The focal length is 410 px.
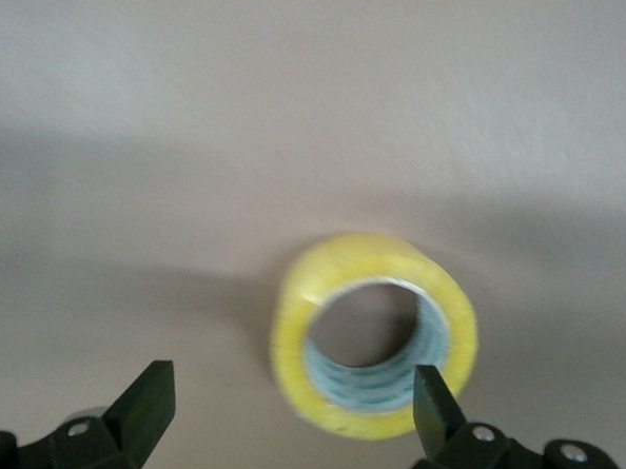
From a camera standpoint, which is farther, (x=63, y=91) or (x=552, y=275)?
(x=552, y=275)

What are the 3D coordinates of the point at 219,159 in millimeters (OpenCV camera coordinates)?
(-54, -44, 238)

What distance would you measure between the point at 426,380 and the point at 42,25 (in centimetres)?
25.9

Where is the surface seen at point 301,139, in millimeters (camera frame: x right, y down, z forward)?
(-6, -55, 238)

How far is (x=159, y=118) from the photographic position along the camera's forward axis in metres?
0.232

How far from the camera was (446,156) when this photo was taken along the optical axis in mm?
242

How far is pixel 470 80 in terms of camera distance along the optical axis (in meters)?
0.233

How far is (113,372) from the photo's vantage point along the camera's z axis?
26.3 cm

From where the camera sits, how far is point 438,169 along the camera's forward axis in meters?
0.244

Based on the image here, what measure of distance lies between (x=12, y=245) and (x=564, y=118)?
33.8cm

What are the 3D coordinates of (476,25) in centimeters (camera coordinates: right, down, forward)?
(9.3, -11.8, 22.7)

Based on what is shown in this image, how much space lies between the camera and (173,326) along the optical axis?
0.258 m

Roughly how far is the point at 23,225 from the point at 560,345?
34.7cm

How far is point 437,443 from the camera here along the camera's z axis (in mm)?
119

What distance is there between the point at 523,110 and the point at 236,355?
232 millimetres

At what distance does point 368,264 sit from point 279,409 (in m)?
0.131

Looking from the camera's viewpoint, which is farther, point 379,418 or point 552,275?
point 552,275

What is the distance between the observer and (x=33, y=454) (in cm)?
10.5

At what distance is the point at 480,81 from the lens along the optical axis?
23.4 centimetres

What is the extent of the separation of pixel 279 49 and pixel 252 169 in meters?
0.069

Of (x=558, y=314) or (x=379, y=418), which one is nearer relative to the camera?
(x=379, y=418)
